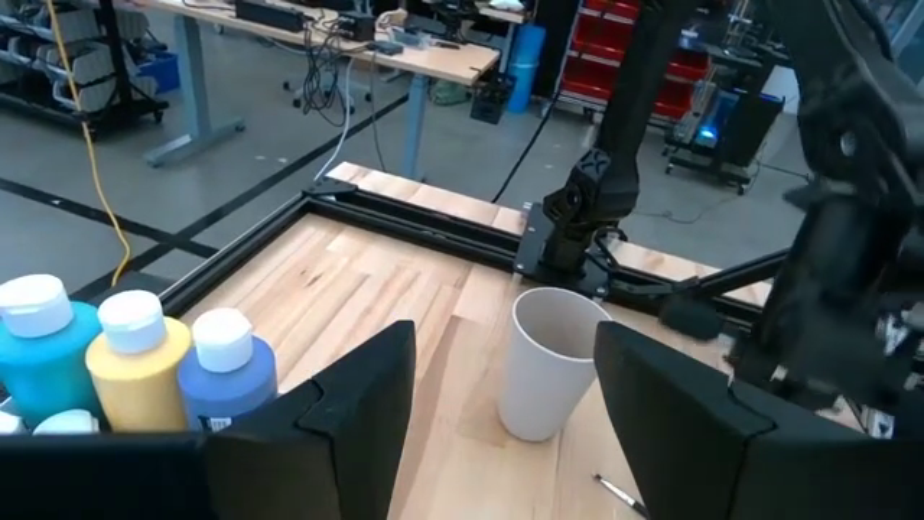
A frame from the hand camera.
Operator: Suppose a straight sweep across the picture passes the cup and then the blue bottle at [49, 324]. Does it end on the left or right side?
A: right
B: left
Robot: B
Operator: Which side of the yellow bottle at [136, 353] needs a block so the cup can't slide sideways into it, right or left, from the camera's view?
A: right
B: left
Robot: A
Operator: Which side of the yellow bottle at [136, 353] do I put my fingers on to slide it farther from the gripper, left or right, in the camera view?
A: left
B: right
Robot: B
